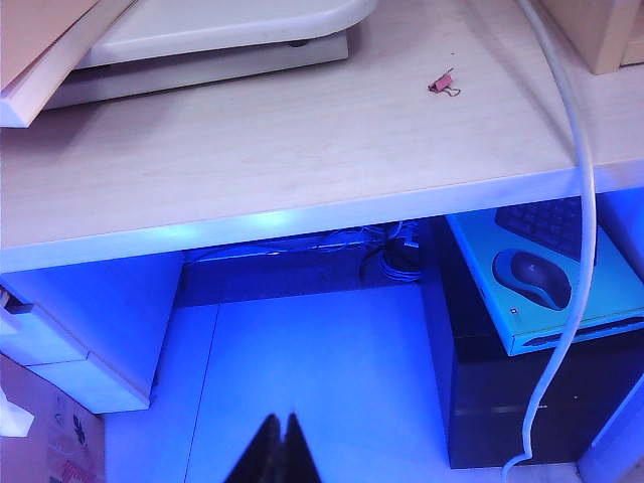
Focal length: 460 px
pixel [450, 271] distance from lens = 22.4 in
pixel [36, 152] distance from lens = 14.8 in
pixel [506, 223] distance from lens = 21.2 in
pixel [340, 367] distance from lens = 33.6 in
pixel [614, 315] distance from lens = 17.4 in
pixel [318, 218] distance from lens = 11.4 in
